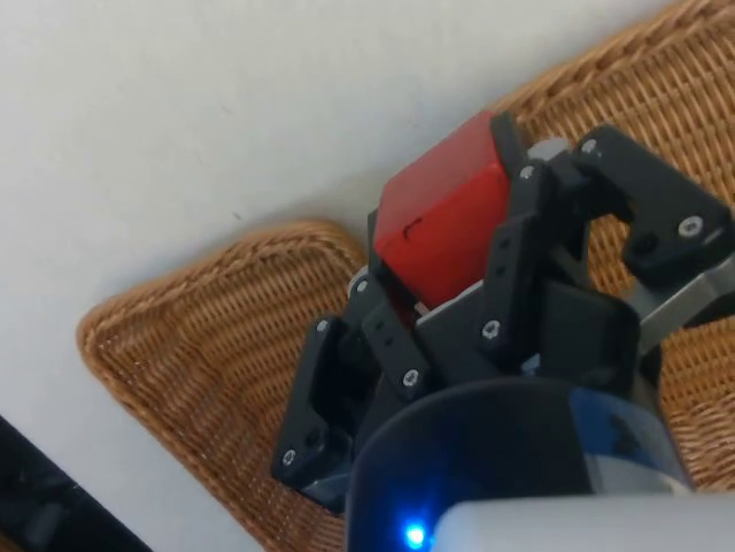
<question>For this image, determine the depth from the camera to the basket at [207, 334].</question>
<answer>Approx. 0.481 meters.</answer>
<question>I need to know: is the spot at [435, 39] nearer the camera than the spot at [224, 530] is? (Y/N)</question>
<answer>Y.</answer>
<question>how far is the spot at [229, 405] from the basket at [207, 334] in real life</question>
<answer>Approx. 0.060 meters.</answer>
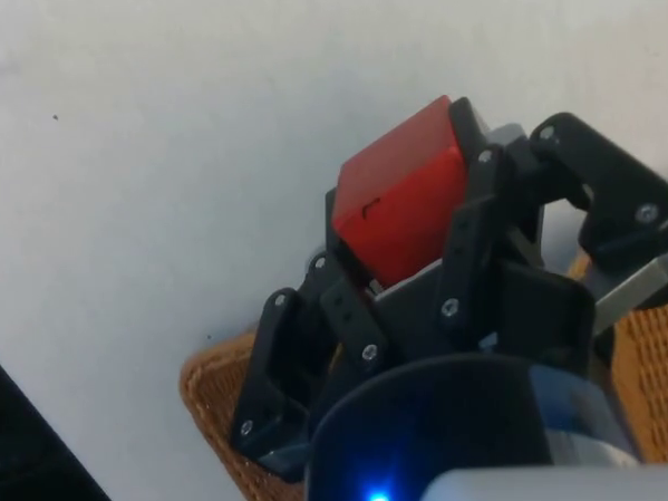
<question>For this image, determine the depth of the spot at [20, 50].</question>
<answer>Approx. 0.407 meters.</answer>
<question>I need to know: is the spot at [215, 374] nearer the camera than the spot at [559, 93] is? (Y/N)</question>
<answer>N.</answer>
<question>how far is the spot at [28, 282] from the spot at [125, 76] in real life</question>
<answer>Approx. 0.185 meters.</answer>
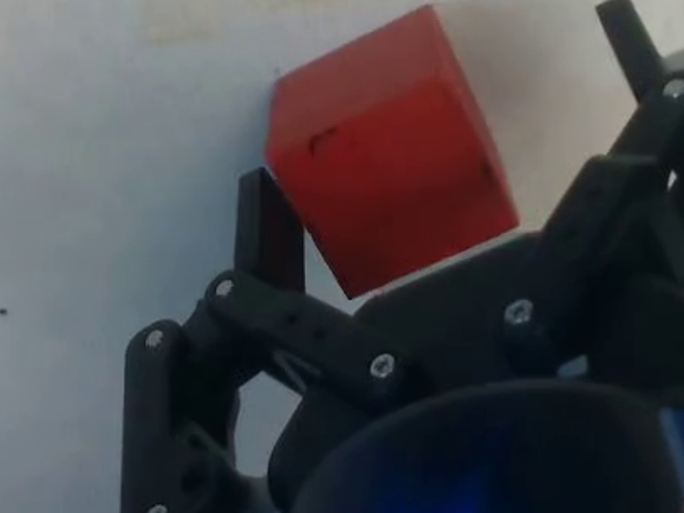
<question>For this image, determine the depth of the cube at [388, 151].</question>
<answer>Approx. 0.249 meters.</answer>
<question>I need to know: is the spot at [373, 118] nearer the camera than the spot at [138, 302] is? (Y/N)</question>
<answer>Y.</answer>
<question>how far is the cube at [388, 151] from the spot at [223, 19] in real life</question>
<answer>Approx. 0.069 meters.</answer>
